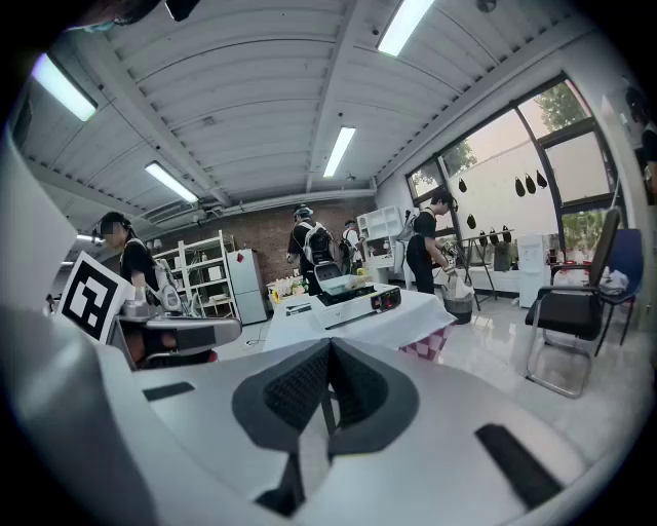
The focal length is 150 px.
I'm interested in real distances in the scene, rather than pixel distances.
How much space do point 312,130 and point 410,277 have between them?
128.05 inches

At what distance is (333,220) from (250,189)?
216.9cm

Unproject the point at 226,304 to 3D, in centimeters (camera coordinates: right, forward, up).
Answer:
(-239.2, 306.2, -94.7)

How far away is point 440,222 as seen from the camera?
8.757 feet

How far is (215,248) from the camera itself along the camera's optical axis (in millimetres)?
3180

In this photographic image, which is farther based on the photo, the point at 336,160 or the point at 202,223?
the point at 202,223

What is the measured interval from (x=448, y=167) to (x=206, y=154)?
4107mm

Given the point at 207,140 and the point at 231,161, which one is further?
the point at 231,161

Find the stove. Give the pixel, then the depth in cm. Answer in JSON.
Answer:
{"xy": [354, 299], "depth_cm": 55.8}

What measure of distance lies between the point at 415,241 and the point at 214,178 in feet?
11.627

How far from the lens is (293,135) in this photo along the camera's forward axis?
6.370 ft

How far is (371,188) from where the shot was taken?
396.7 centimetres

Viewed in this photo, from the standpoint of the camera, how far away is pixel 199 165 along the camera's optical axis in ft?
6.095

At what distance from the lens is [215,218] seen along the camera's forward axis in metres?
3.255

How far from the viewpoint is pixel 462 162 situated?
6.247 feet

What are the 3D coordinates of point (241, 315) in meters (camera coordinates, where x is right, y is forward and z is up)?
(-1.899, 2.911, -1.119)

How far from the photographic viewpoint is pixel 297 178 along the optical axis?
10.600 feet

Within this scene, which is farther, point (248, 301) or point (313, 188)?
point (313, 188)
